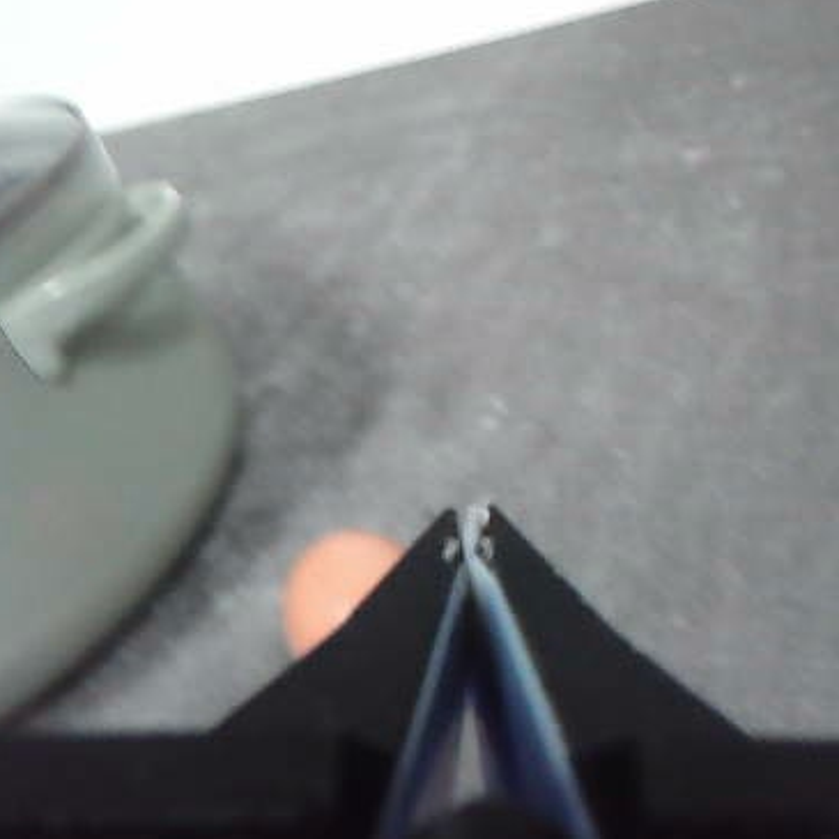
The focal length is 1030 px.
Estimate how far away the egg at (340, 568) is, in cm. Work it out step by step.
Physical size ≈ 3.6 cm
Opposite edges: (283, 626), (375, 534)
Apparent size = √((375 - 283)² + (626 - 534)²) = 130 px
Distance from the camera = focal length · physical size / apparent size = 1030 · 3.6 / 130 = 28.5 cm
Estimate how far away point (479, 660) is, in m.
0.114
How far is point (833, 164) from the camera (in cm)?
46.3
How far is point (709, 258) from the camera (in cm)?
43.2
